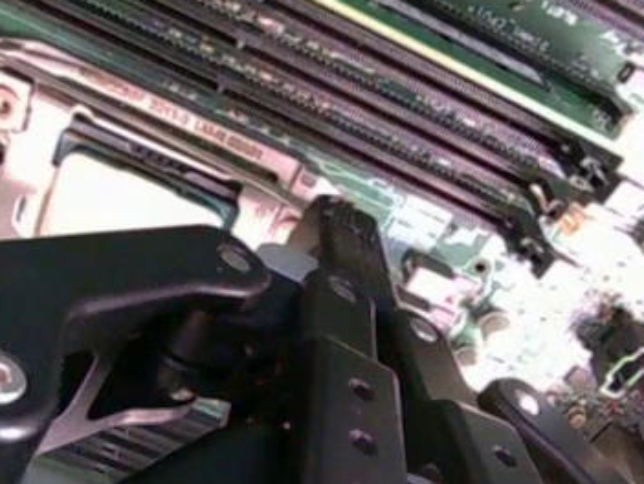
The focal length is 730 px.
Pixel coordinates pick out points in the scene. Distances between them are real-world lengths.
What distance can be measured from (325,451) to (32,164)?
112 millimetres

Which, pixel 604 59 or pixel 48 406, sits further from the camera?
pixel 604 59

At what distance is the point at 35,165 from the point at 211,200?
40mm

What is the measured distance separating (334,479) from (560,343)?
0.414ft

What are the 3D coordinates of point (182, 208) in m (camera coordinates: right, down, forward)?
(-0.032, -0.008, 0.163)

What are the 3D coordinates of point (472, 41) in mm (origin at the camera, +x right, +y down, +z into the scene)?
(27, -37, 138)

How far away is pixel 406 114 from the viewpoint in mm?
154

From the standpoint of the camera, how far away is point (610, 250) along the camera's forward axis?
0.568 feet

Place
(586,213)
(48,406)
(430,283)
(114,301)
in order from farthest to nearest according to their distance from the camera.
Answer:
(430,283) → (586,213) → (114,301) → (48,406)

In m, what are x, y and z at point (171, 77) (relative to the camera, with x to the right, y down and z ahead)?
(-0.031, -0.034, 0.152)

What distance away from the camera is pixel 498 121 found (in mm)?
154

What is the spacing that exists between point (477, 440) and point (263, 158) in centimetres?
8.8

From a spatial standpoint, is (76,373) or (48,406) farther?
(76,373)

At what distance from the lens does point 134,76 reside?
155mm

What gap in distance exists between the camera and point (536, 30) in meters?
0.15

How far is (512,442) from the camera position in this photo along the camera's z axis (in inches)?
3.90

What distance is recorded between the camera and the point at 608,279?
0.581 ft

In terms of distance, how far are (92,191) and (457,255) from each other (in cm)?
8.6

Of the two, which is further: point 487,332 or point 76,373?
point 487,332

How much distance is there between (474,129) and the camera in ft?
0.52

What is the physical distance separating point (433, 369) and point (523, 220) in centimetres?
5.8

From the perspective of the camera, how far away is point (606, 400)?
0.641 ft

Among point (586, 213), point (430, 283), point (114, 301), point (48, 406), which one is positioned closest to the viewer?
point (48, 406)
